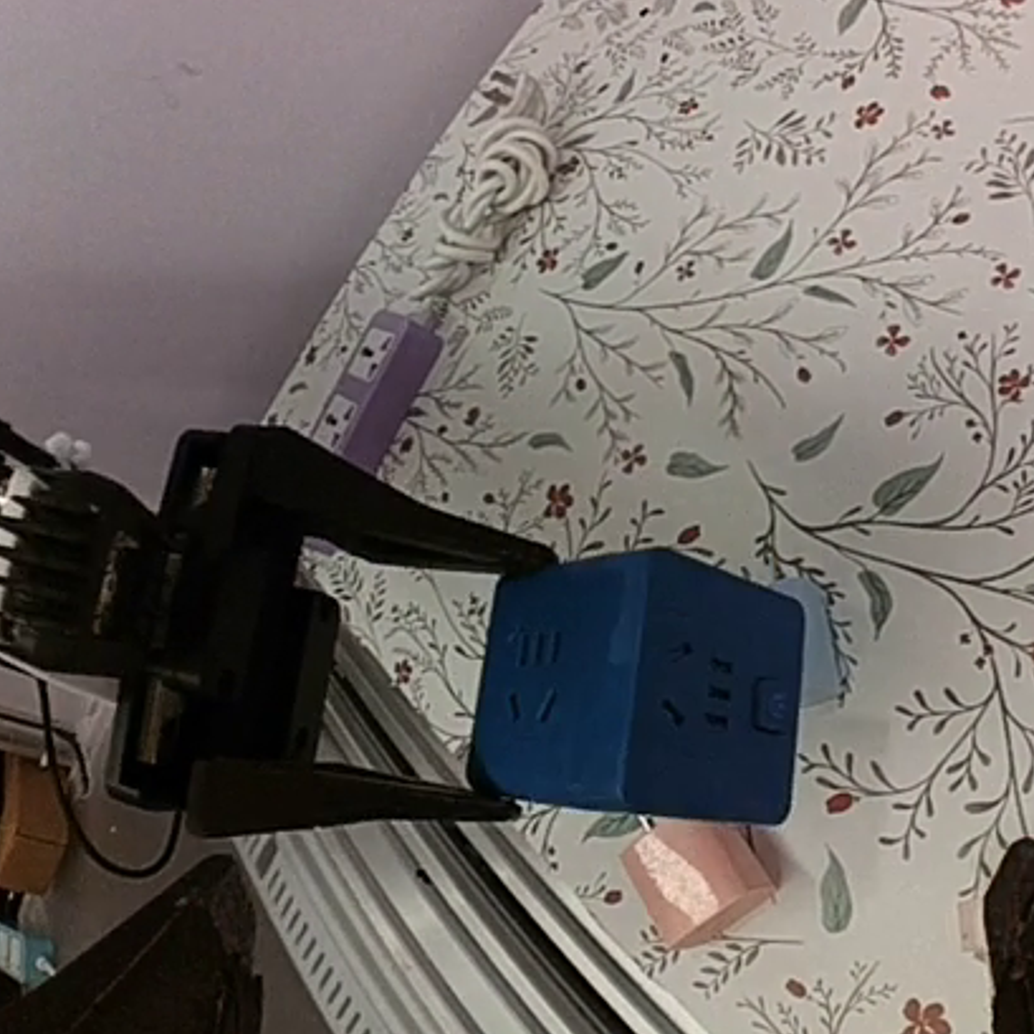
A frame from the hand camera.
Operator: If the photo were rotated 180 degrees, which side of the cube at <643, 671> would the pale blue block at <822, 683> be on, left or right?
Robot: left
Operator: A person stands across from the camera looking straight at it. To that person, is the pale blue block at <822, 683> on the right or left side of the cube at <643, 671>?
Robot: left
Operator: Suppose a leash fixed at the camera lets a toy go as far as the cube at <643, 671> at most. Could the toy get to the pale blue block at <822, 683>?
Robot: no
